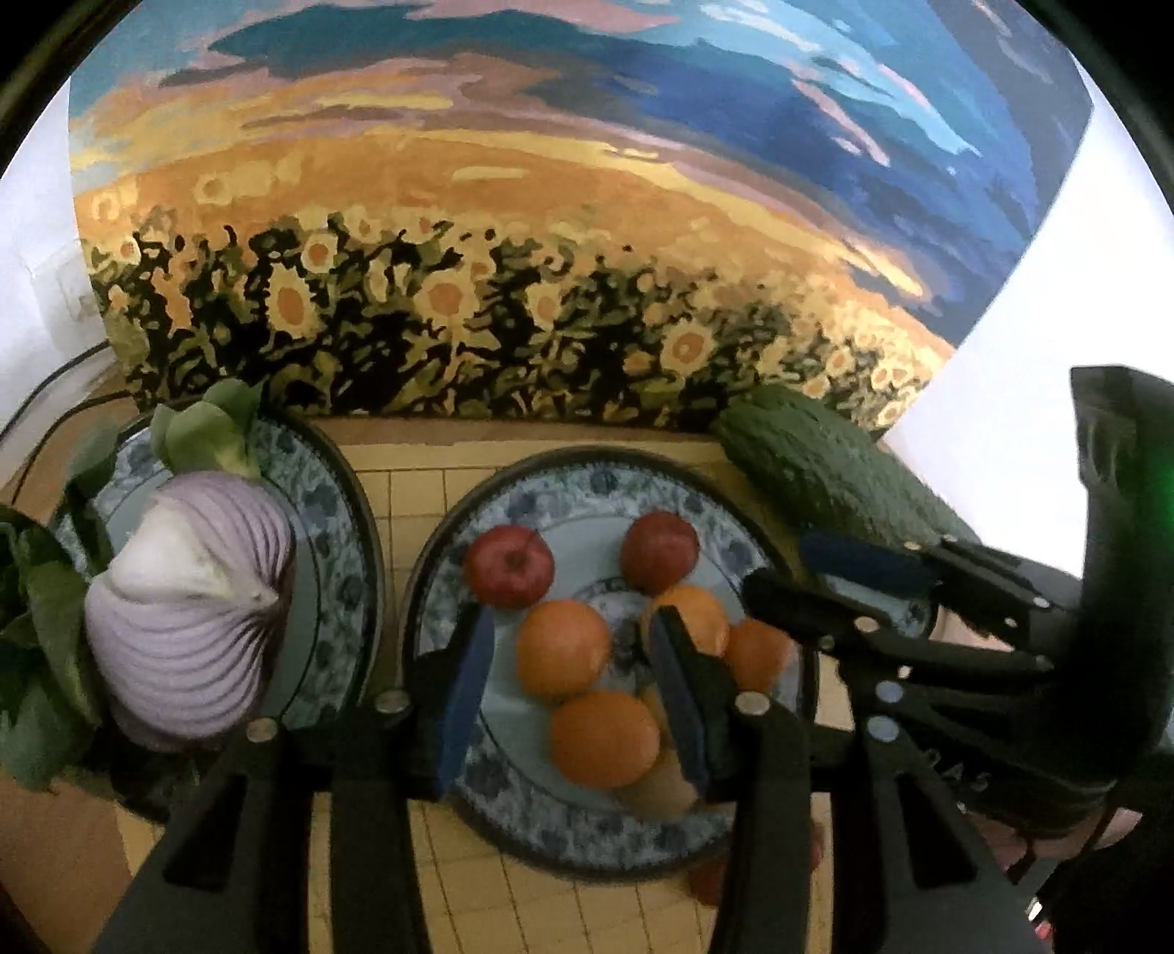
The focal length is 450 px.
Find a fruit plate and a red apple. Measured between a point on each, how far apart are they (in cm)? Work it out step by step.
Fruit plate: at (580, 498), depth ≈ 19.2 cm
Red apple: at (507, 561), depth ≈ 14.3 cm
Offset across the image ≈ 3.2 cm
Depth offset = 19.2 - 14.3 = 4.9 cm
Total distance = sqrt(offset across the image^2 + depth offset^2) = sqrt(3.2^2 + 4.9^2) = 5.9 cm
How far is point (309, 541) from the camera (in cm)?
15.1
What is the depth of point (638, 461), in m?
0.199
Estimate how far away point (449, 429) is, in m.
0.205
